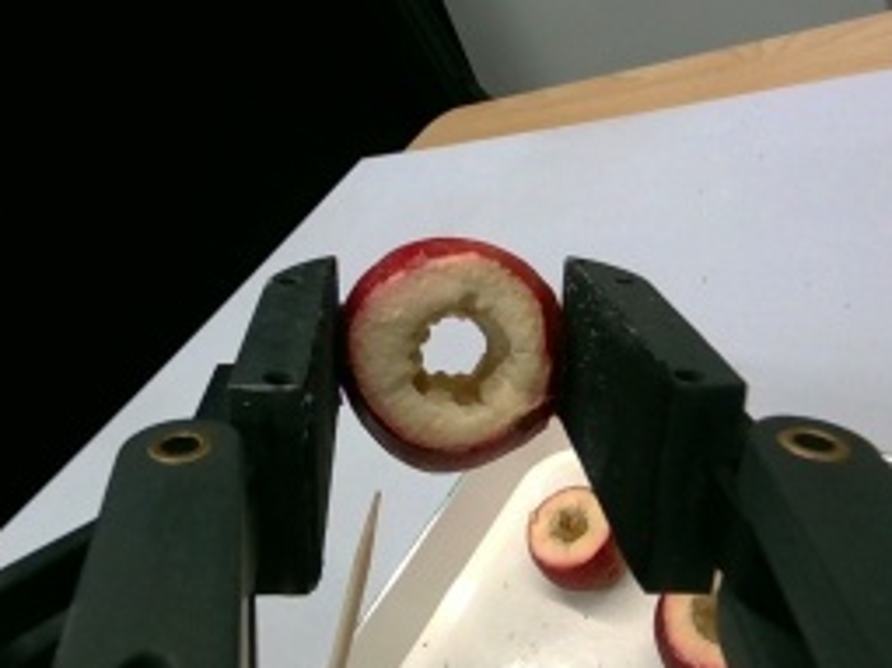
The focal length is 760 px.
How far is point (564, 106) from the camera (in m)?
0.534
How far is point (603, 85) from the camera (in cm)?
52.8
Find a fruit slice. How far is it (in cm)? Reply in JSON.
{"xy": [446, 421], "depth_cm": 8.1}
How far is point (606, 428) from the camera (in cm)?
8.1
